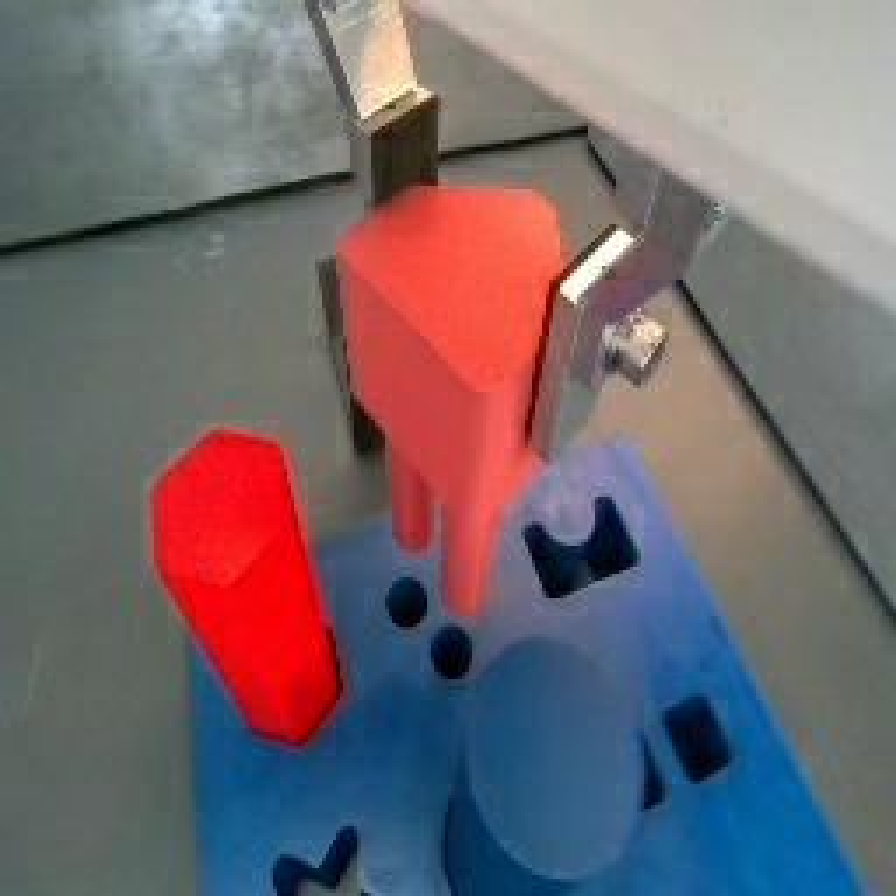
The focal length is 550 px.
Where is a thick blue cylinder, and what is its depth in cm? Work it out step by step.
Pixel: (547, 796)
Opposite edges: (468, 759), (639, 794)
Span in pixels = sqrt((639 - 468)**2 + (794 - 759)**2) = 175 px
Physical span ~ 3.8 cm
Distance from the camera = focal length * physical span / span in pixels = 550 * 3.8 / 175 = 11.9 cm
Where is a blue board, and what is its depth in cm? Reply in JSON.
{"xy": [726, 806], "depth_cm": 21.1}
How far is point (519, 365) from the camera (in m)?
0.12
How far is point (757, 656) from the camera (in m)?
0.29
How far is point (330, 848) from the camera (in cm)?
20.4
